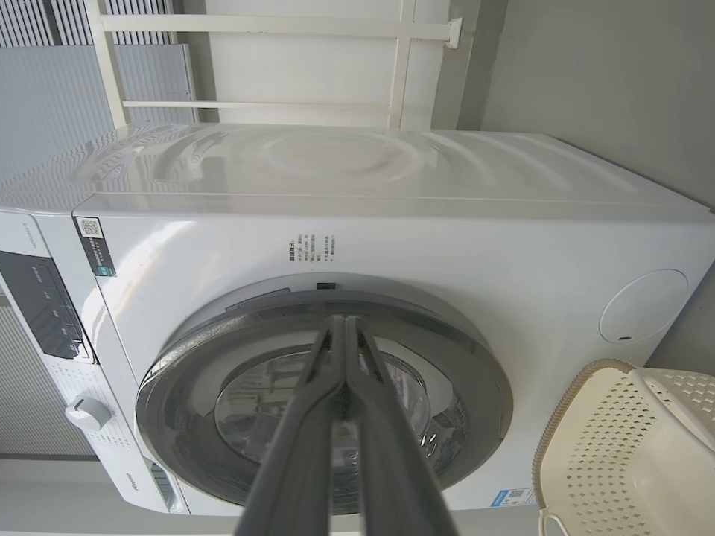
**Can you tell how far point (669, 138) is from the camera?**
It's about 17.5 in away.

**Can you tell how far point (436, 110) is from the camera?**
It's about 40.0 in away.

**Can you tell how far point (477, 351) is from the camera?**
It's about 13.9 in away.

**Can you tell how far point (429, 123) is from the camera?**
It's about 41.5 in away.

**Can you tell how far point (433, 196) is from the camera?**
It's about 14.7 in away.

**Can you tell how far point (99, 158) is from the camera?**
It's about 16.9 in away.

